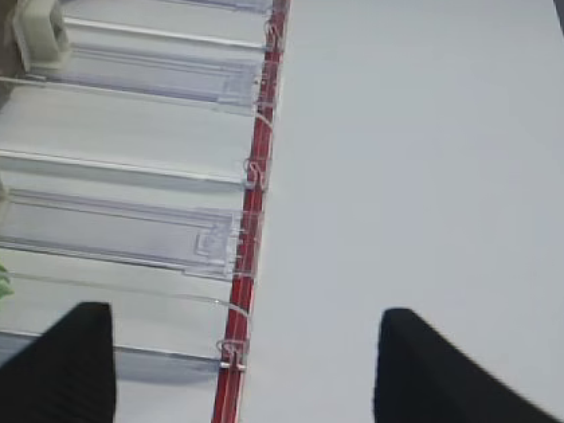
Checking: how far is the desk seen at (466,171) from my camera right now? (Unit: millimeters) Answer in JSON.
Answer:
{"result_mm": 385}
Checking: how far is pixel (449,269) from my camera right now? (Unit: millimeters) Answer in JSON.
Answer:
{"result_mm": 343}
Checking: how far is pixel (114,297) from my camera right now? (Unit: millimeters) Answer in JSON.
Answer:
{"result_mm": 312}
Checking: how far is pixel (199,335) from my camera right now? (Unit: millimeters) Answer in JSON.
Answer:
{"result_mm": 305}
